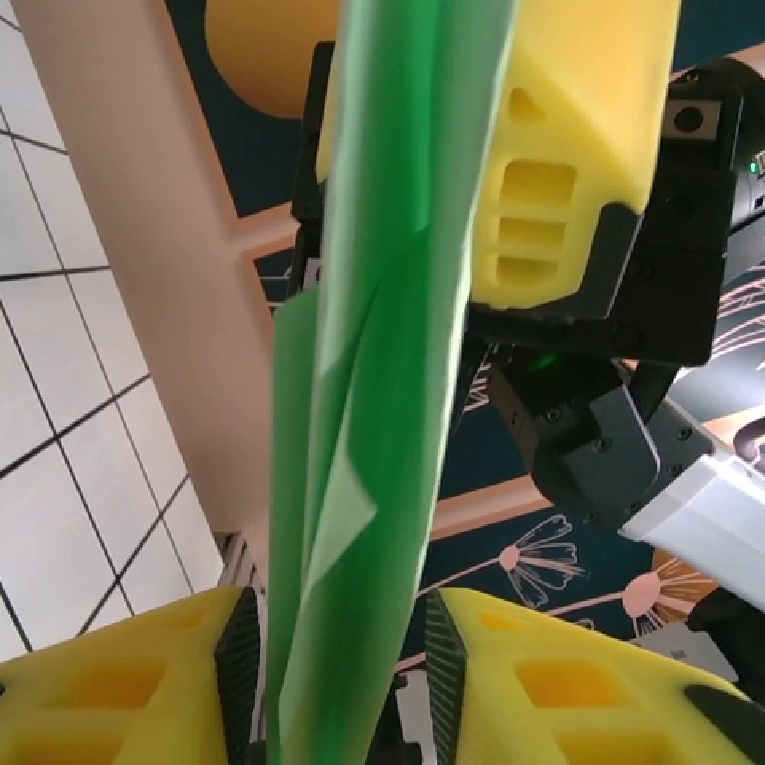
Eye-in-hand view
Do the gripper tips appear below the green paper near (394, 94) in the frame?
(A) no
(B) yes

B

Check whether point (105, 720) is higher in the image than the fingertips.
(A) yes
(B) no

B

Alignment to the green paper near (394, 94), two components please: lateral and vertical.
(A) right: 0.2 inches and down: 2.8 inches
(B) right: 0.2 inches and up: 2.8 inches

B

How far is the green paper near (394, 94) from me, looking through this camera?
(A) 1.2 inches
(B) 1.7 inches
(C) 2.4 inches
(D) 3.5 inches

C

